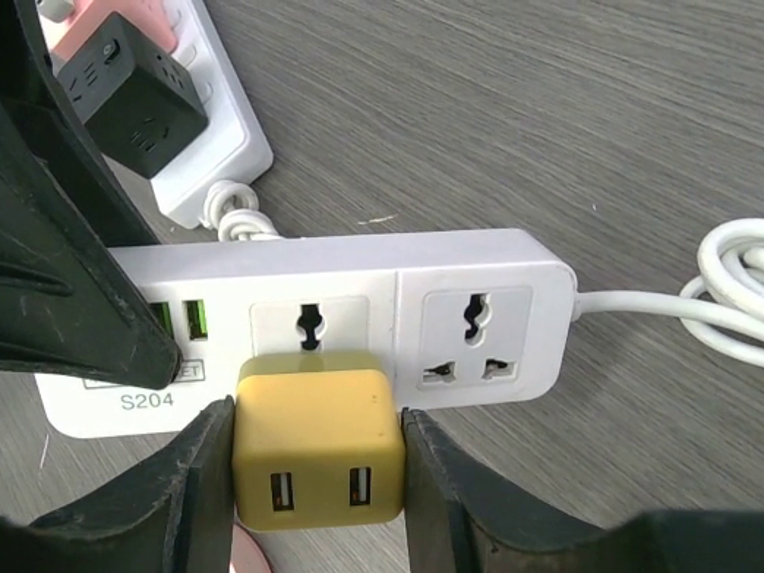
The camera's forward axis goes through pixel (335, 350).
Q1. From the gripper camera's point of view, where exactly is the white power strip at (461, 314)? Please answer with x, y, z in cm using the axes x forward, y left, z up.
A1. [16.6, -3.6, 1.1]

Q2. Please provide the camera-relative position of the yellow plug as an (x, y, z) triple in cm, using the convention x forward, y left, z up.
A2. [12.7, 0.4, -2.1]

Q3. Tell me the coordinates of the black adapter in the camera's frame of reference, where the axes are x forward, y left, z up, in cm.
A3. [32.2, 11.4, 14.4]

